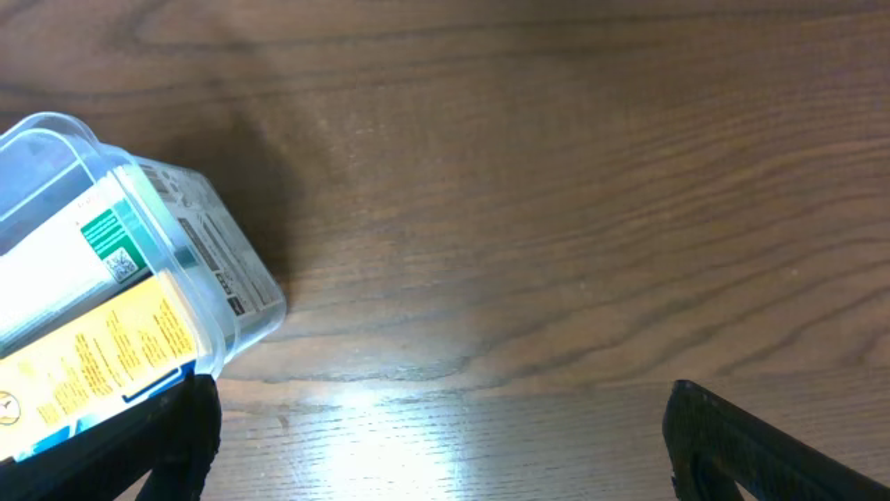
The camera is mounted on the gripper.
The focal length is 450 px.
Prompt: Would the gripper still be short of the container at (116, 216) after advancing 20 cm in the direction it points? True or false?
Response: false

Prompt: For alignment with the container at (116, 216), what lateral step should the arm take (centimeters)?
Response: left by 14.1 cm

